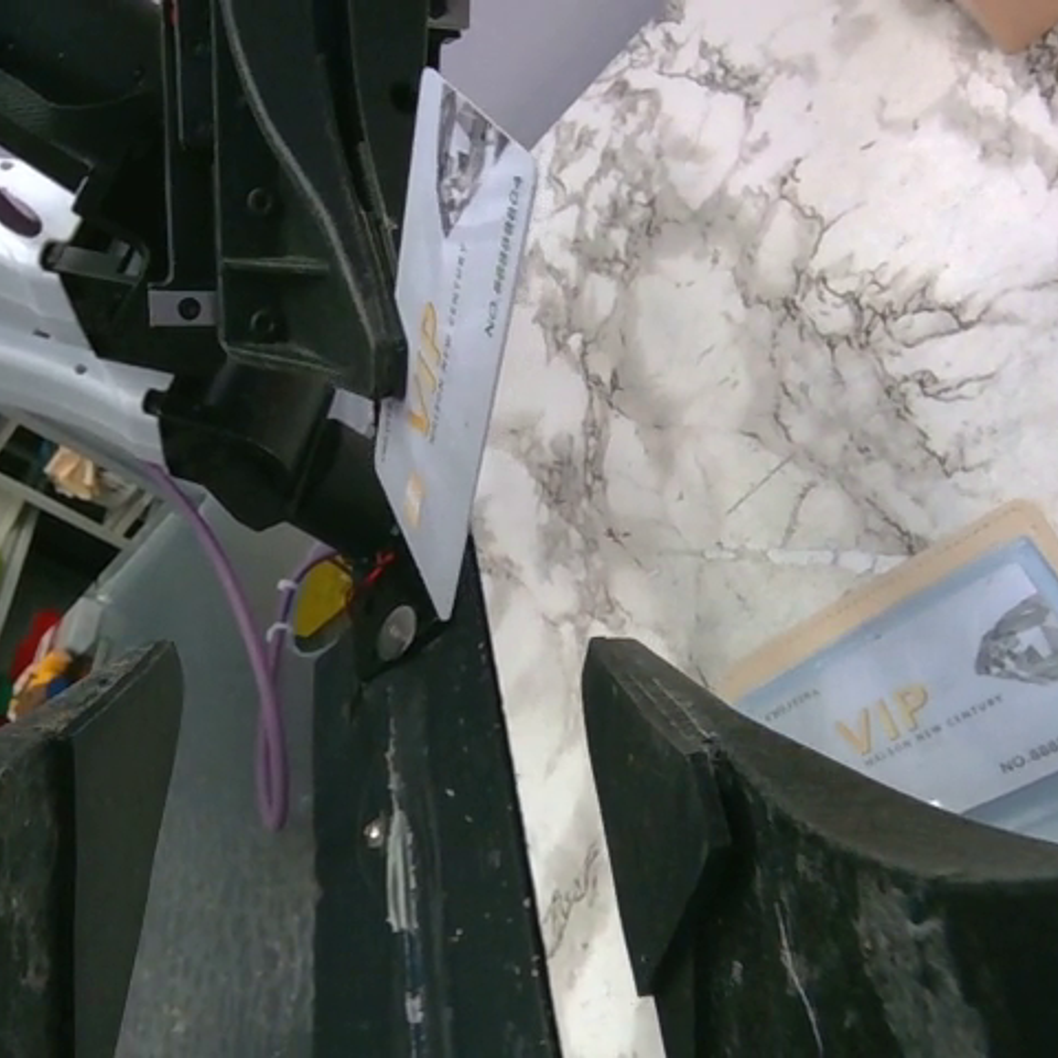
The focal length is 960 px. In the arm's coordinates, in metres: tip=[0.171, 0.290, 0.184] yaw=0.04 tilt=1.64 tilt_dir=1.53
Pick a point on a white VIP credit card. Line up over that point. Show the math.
White VIP credit card: pixel (470, 166)
Going straight down, the gripper lands at: (924, 951)
Error right in the picture ≈ 0.049 m (measured parallel to the ground, though from here the point appears left of the landing spot)
Error up in the picture ≈ 0.053 m
Picture right, in the arm's axes = (cos(yaw), sin(yaw)) = (cos(0.04), sin(0.04)) = (0.999, 0.040)
Picture up, in the arm's axes = (-sin(yaw), cos(yaw)) = (-0.040, 0.999)
Move = error right × picture right + error up × picture up = 0.049 × (0.999, 0.040) + 0.053 × (-0.040, 0.999) = (0.047, 0.055) m
New position = tip + move = (0.171, 0.290) + (0.047, 0.055) = (0.218, 0.345) m
Length of the move = √(0.047² + 0.055²) = 0.072 m
Lined up already (within 0.02 m)? 0.072 ≥ 0.02, so no
